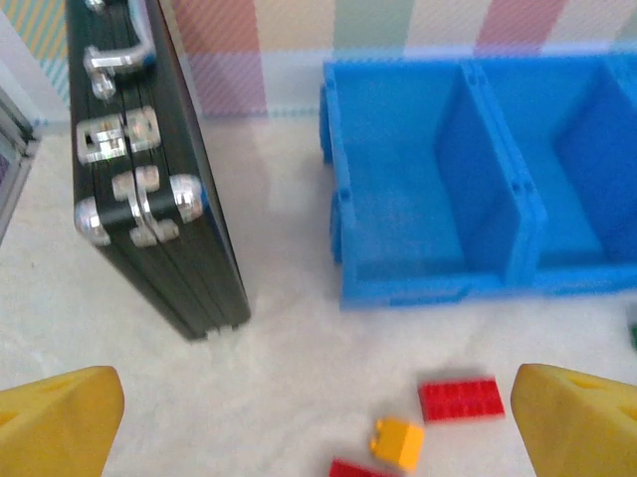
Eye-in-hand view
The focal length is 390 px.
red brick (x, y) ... x=460, y=397
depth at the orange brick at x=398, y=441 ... 30.0 centimeters
